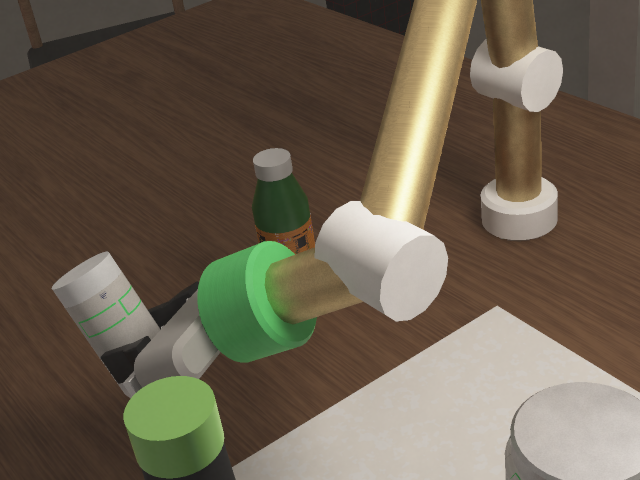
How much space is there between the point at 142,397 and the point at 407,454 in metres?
0.40

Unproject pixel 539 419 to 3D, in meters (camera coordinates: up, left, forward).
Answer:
(-0.093, -0.114, 0.519)

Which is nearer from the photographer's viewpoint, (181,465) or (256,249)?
(181,465)

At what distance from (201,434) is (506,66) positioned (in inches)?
22.41

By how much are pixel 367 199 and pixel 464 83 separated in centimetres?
63.9

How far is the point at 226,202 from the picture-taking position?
1021 millimetres

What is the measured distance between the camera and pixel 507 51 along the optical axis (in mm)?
806

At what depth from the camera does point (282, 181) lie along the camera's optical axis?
0.79 m

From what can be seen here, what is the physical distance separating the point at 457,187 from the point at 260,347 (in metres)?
0.44

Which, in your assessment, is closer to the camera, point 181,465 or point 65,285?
point 181,465

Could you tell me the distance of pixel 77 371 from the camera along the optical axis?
2.711 feet

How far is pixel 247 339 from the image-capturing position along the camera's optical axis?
1.952ft

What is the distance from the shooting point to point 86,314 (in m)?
0.65

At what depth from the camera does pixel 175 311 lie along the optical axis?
687mm

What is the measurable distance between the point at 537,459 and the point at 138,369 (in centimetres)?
24.2

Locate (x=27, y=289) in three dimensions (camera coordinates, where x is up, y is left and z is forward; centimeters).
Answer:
(-4.6, 27.3, 93.6)

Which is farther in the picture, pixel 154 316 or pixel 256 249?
pixel 154 316

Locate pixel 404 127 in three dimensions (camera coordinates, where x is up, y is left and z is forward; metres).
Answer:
(0.066, -0.050, 0.589)

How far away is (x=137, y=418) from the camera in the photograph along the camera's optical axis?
32.3cm

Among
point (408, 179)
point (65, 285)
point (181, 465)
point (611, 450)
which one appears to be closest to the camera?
point (181, 465)

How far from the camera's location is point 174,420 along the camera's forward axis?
0.32 metres

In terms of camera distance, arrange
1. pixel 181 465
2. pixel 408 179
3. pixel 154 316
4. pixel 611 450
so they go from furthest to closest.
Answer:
pixel 154 316
pixel 408 179
pixel 611 450
pixel 181 465

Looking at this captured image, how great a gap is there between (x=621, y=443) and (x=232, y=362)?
15.04 inches
